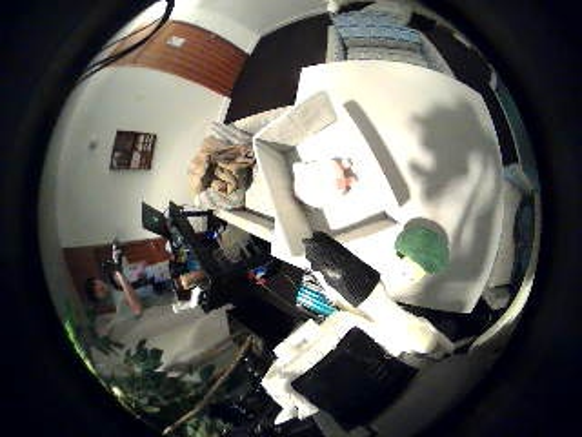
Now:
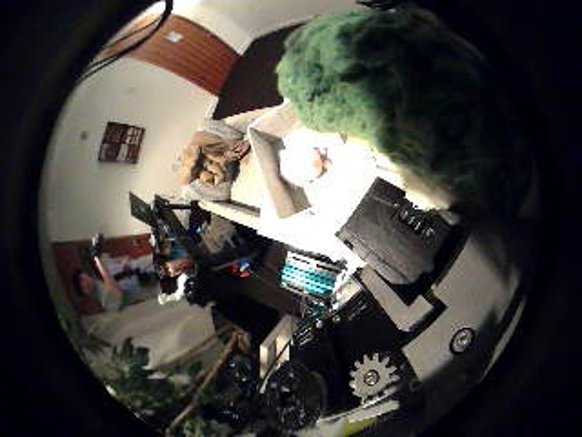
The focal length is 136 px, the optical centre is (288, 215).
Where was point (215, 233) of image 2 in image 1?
[231, 240]
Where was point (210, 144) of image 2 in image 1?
[220, 151]
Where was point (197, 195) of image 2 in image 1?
[211, 204]
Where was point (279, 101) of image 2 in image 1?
[293, 100]
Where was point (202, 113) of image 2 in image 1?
[215, 115]
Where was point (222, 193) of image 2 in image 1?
[236, 202]
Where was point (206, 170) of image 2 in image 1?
[217, 178]
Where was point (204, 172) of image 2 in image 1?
[216, 180]
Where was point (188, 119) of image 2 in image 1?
[201, 122]
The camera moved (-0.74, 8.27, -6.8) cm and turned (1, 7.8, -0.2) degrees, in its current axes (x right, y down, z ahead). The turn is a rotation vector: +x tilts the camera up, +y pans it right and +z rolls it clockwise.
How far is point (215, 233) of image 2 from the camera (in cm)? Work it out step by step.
Same point in image 1: (231, 240)
Lens distortion: too large to triangulate
Depth ≈ 122.5 cm
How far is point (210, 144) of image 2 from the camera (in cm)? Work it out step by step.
Same point in image 1: (220, 151)
Lens distortion: too large to triangulate
Depth ≈ 83.7 cm
